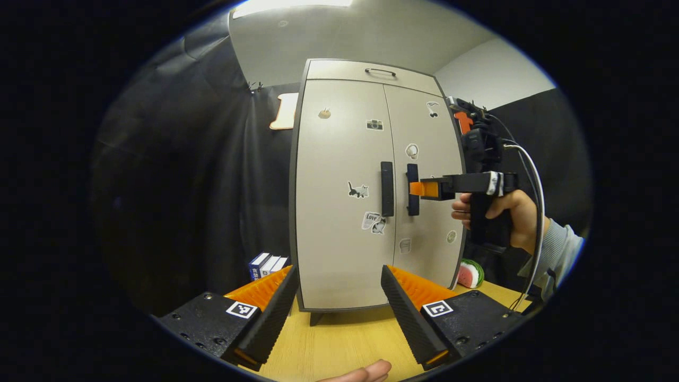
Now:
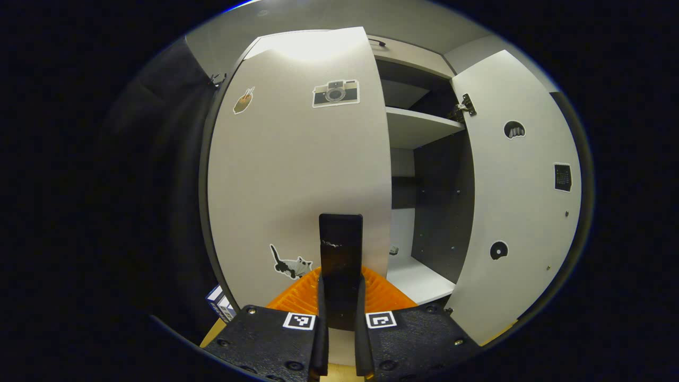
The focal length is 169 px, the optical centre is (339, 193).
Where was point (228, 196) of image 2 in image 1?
[315, 160]
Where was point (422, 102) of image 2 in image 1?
hidden
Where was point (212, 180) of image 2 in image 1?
[301, 152]
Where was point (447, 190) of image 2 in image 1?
hidden
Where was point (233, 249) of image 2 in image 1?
[313, 192]
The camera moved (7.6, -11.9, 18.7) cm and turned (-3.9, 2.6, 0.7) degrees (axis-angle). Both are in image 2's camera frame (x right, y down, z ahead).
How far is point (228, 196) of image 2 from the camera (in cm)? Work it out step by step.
Match in image 1: (315, 160)
Lens distortion: too large to triangulate
Estimated depth ≈ 19.5 cm
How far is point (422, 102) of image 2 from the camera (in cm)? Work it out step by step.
Match in image 1: hidden, so can't triangulate
Estimated depth ≈ 38.1 cm
